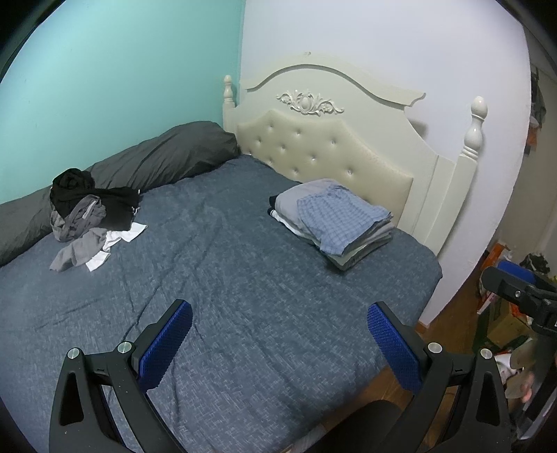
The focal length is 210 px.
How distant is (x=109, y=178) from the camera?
79.5cm

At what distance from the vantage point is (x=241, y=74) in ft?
3.80

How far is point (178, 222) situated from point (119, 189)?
15.62 inches

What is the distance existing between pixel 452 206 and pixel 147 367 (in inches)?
31.15

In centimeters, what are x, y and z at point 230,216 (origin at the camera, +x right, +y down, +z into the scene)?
(-18.7, -7.8, 81.5)

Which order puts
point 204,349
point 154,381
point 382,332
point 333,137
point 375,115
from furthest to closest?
point 333,137, point 375,115, point 204,349, point 382,332, point 154,381

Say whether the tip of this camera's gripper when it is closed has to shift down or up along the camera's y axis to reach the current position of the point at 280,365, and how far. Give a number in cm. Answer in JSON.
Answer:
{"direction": "down", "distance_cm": 22.4}

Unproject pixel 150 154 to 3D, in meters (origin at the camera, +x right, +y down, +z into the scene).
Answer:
(-0.668, -0.425, 0.912)

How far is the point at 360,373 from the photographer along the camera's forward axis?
0.35 m

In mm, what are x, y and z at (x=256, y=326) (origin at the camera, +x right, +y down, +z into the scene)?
(-50, 204, 457)

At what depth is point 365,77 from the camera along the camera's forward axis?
557mm

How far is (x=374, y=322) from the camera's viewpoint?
10.3 cm

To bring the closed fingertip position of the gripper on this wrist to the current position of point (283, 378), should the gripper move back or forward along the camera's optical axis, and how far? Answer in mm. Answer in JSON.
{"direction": "forward", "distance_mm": 216}

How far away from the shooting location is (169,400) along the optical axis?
0.29 meters

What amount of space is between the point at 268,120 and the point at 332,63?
0.48 metres

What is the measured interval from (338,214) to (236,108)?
41.77 inches

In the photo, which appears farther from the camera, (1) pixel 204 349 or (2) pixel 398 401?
(2) pixel 398 401

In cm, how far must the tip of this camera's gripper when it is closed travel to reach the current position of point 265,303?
40.3

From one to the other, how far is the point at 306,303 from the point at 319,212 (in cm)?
26.2

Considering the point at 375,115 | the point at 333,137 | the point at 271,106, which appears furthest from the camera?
the point at 271,106

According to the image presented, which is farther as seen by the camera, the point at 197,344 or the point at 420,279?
the point at 420,279

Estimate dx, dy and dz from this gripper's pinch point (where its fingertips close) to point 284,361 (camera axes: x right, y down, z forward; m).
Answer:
(0.012, 0.219, 0.253)

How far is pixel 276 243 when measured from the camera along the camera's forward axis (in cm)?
68.9

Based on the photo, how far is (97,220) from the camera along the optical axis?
0.63 metres

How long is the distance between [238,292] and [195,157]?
82.1 cm

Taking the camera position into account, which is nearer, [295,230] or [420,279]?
[420,279]

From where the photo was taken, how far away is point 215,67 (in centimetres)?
103.5
